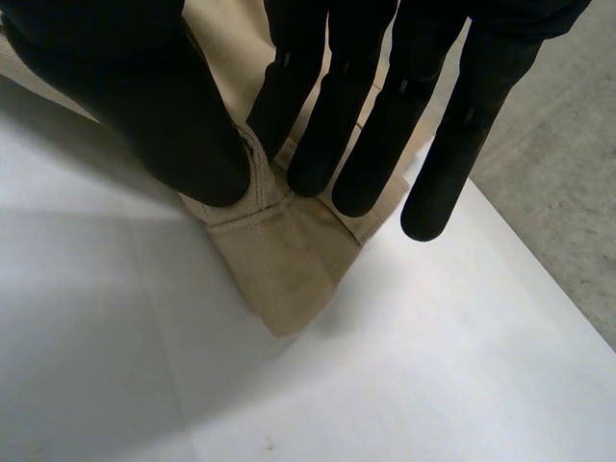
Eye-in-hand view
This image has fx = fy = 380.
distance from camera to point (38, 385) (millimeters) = 97
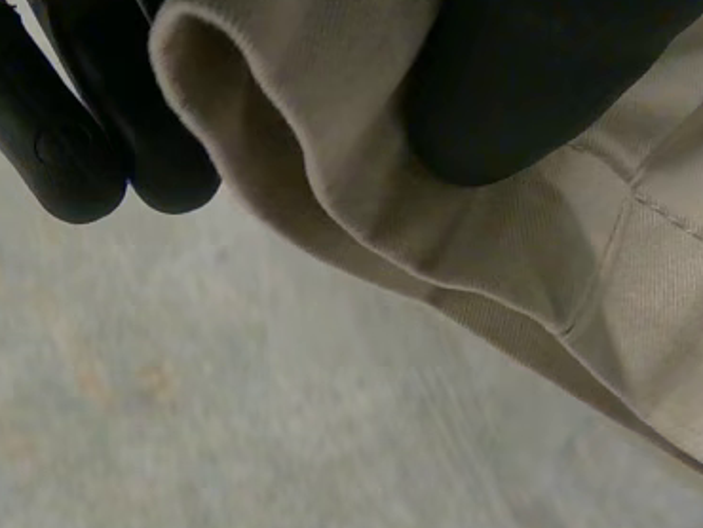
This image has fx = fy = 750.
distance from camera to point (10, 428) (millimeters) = 682
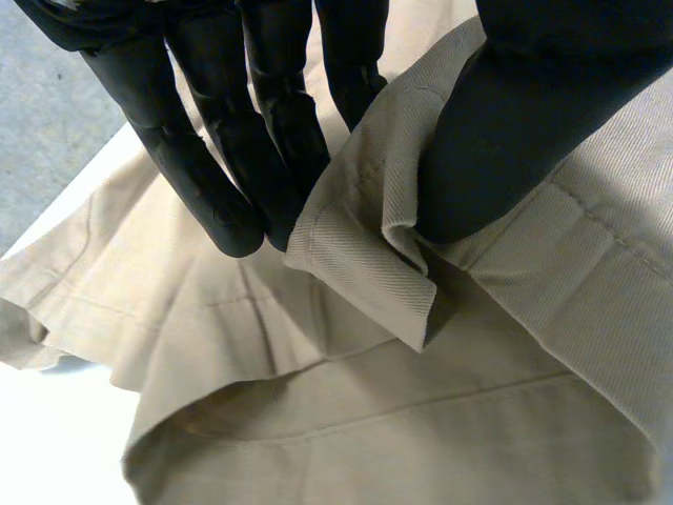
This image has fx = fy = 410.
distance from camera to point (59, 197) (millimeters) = 630
